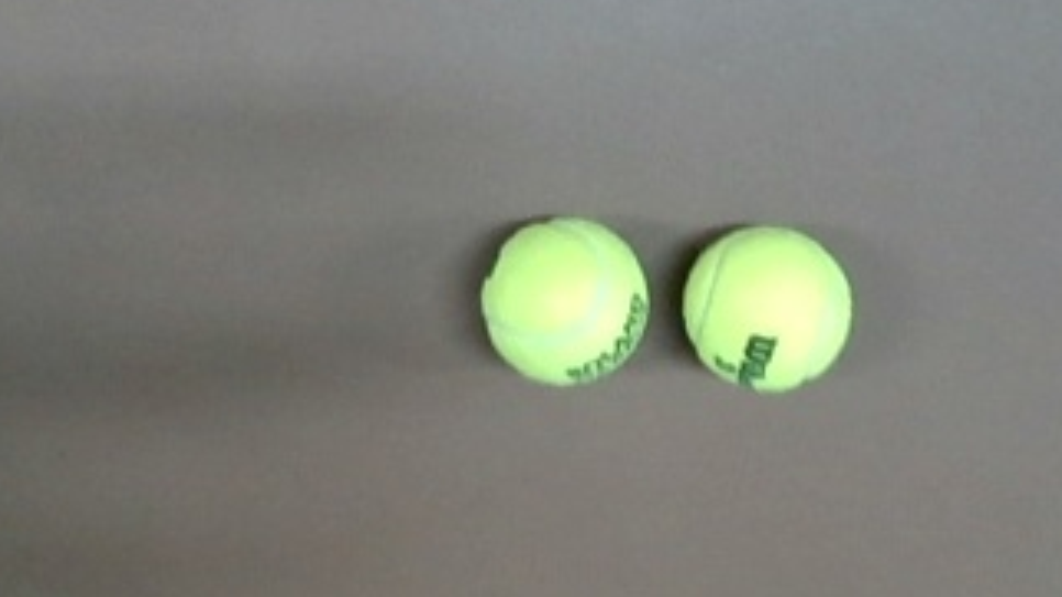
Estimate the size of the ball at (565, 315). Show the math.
Real size: about 6.5 cm
Edge pixels: (565, 219), (565, 384)
Size in the image = 384 - 219 = 165 px
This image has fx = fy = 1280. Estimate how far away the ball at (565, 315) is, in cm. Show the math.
Distance from the camera = focal length * real size / size in the image = 1280 * 6.5 / 165 = 50.4 cm
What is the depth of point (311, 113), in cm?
53.5
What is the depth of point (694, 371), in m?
0.563
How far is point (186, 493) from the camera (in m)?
0.575
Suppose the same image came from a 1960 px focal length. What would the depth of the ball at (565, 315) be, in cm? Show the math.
Distance from the camera = focal length * real size / size in the image = 1960 * 6.5 / 165 = 77.2 cm
